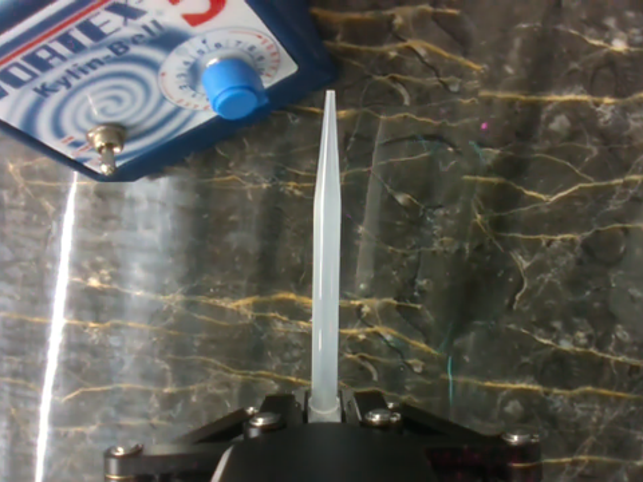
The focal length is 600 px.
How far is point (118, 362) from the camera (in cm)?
35.3
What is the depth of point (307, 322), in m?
0.330
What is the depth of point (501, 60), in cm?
29.1
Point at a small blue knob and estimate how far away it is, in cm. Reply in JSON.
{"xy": [232, 85], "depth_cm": 23.2}
